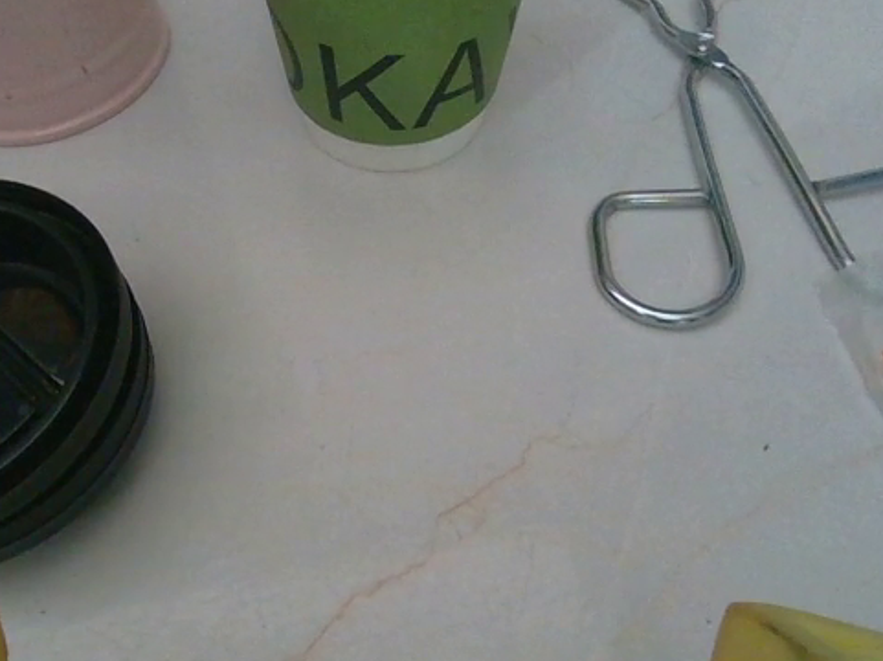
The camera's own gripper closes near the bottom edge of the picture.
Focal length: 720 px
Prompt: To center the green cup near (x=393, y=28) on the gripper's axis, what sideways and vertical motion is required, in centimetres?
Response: Right by 0.8 cm and up by 7.0 cm

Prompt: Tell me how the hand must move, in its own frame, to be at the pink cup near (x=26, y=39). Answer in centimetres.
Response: Left by 9.8 cm, up by 6.7 cm and forward by 16.1 cm

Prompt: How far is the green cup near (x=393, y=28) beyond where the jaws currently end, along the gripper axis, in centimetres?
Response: 12.5 cm

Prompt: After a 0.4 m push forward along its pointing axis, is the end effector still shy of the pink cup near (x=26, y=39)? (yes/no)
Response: No

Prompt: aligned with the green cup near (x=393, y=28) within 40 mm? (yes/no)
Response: No

